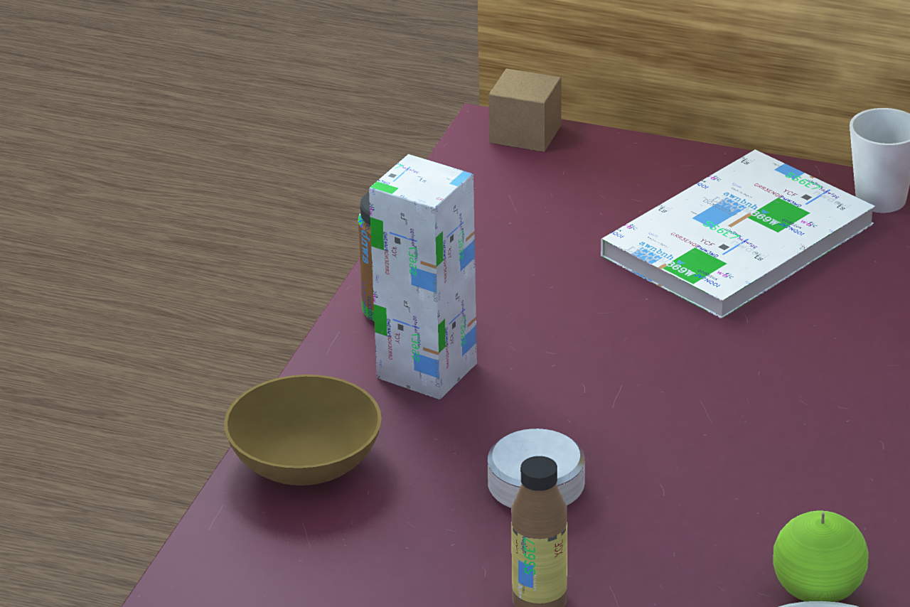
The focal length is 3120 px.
<question>Can you tell how far the surface at (x=759, y=305) is from the camera in m?</question>
<answer>The surface at (x=759, y=305) sits about 2.97 m away.</answer>
<question>Can you tell how far the cup at (x=881, y=157) is from the camera in m?</question>
<answer>The cup at (x=881, y=157) sits about 3.05 m away.</answer>
<question>Can you tell how far the box at (x=424, y=275) is from the camera in m?</question>
<answer>The box at (x=424, y=275) sits about 2.78 m away.</answer>
<question>Can you tell how far the book at (x=737, y=233) is from the camera in m?</question>
<answer>The book at (x=737, y=233) sits about 3.04 m away.</answer>
<question>Can you tell how far the bottle at (x=539, y=537) is from the camera in m?</question>
<answer>The bottle at (x=539, y=537) sits about 2.55 m away.</answer>
<question>Can you tell how far the surface at (x=832, y=556) is from the camera in m?</question>
<answer>The surface at (x=832, y=556) sits about 2.56 m away.</answer>
<question>I'd like the distance from the camera to the surface at (x=355, y=238). Report lengths in m.</question>
<answer>Estimated at 4.36 m.</answer>
<question>Need depth of the surface at (x=702, y=237) from the camera. Report lengths in m.</question>
<answer>3.03 m or so.</answer>
